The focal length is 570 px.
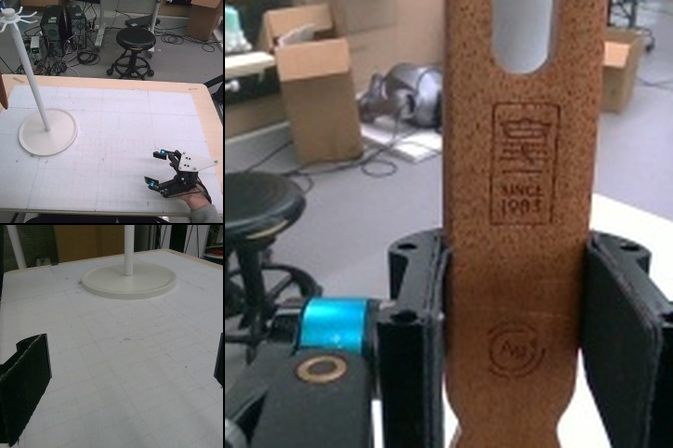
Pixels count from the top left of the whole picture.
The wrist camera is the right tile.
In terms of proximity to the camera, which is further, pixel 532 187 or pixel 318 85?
pixel 318 85

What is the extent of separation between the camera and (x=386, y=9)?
2936 mm

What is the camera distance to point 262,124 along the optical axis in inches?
110.56

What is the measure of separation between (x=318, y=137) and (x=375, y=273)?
0.88 meters

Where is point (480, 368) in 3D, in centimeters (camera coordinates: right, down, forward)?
(0.6, 2.5, 9.8)

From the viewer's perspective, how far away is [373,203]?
7.181ft

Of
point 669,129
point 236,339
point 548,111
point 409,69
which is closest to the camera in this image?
point 548,111

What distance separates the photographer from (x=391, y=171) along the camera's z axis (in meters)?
2.44

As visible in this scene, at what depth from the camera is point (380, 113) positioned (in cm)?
276.7

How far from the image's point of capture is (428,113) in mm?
2673

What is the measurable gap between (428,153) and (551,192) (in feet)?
8.16

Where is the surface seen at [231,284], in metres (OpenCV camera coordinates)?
(-0.558, 0.156, 1.464)

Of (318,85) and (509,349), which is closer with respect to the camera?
(509,349)

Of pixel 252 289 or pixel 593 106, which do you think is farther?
pixel 252 289

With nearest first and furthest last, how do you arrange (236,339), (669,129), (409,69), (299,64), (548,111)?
(548,111) → (236,339) → (299,64) → (409,69) → (669,129)

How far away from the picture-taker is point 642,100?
132.03 inches

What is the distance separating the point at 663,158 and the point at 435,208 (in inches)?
46.24

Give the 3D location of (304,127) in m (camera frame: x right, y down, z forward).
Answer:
(-0.590, -0.396, 2.367)

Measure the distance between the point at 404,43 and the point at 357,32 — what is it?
337 mm

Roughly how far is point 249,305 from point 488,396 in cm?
138.9

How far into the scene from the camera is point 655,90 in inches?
140.10

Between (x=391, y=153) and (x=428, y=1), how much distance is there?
1.06 meters

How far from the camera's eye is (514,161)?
9.5 cm
